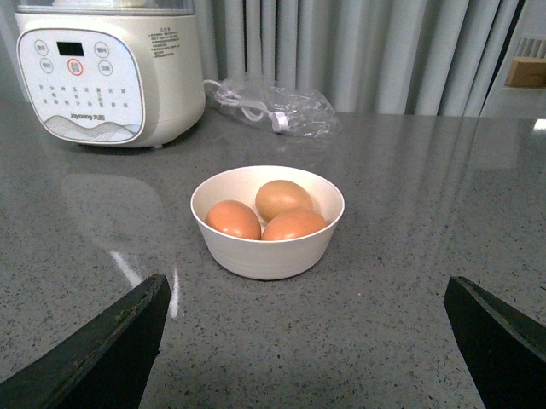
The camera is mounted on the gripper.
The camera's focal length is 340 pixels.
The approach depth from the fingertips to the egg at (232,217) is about 14 centimeters.
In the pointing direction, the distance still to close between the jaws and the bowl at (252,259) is 11 centimeters.
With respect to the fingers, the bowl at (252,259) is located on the left.
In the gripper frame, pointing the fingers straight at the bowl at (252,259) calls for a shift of 2 centimeters to the left and 8 centimeters down.
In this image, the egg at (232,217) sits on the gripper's left.
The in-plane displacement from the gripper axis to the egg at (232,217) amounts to 4 centimeters to the left and 6 centimeters down.
